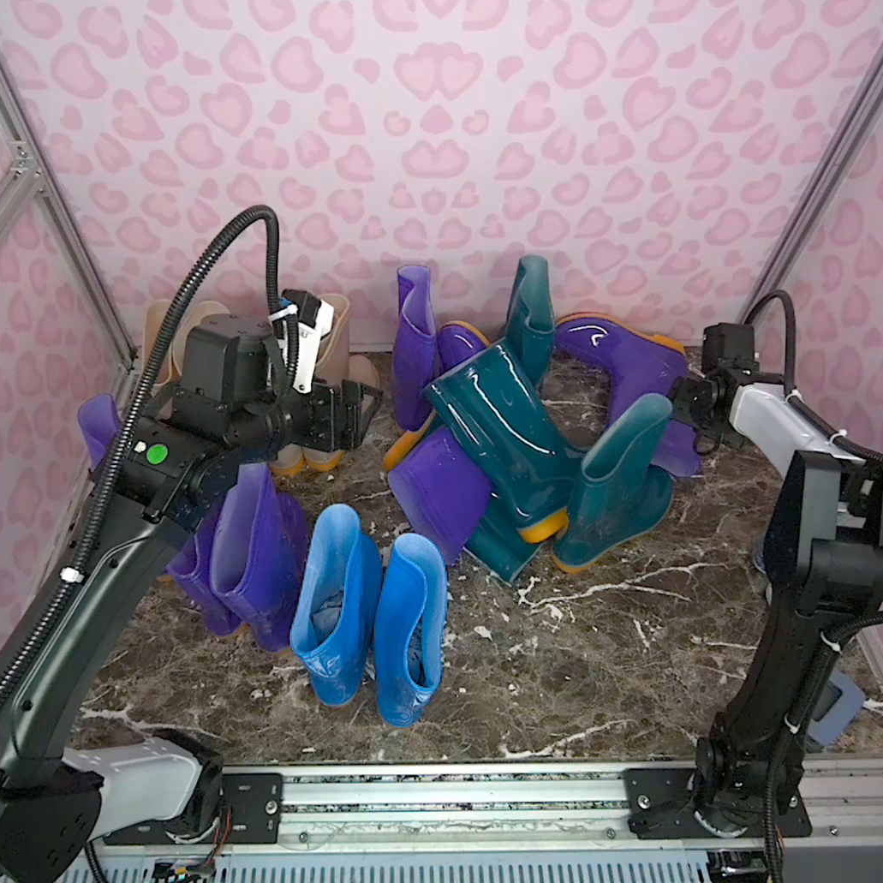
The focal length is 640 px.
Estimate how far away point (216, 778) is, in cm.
66.5
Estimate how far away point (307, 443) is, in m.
0.613
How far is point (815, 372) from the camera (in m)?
1.044
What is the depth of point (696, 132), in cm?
95.5
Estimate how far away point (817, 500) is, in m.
0.549
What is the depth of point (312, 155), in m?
0.981
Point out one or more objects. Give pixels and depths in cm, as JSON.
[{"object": "blue rain boot upright", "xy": [331, 629], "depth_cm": 61.6}, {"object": "blue rain boot lying", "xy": [414, 588], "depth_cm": 66.6}, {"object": "purple rain boot lying", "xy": [423, 353], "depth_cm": 90.7}]
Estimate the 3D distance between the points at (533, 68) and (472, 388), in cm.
45.3
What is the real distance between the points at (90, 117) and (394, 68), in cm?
44.6
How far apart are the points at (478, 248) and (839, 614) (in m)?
0.749
